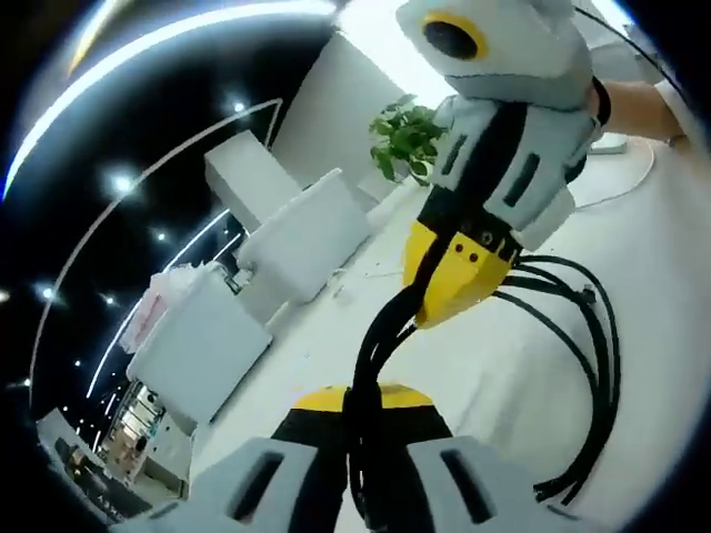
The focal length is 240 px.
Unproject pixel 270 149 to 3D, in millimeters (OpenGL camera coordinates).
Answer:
(-1853, 2413, -3962)

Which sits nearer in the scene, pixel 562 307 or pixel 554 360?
pixel 554 360

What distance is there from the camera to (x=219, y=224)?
4577 mm

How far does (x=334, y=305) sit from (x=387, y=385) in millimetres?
405

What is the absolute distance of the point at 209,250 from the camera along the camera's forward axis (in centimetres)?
447.9

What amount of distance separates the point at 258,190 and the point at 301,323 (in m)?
2.60

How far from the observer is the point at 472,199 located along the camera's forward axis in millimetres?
98

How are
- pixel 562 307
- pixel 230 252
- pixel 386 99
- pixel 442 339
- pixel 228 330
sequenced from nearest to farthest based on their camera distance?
pixel 562 307 → pixel 442 339 → pixel 228 330 → pixel 386 99 → pixel 230 252

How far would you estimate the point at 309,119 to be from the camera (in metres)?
2.93

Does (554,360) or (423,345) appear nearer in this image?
(554,360)

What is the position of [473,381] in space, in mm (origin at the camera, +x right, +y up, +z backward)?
(83, -83, -148)

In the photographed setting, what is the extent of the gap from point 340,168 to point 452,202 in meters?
3.57

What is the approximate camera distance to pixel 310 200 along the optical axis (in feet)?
2.09

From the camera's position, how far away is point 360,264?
59.6 cm

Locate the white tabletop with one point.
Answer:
(654, 333)

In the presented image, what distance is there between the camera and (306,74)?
7.717 ft

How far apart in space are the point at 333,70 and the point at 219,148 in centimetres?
178.2

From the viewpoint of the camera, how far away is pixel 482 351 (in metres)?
0.16
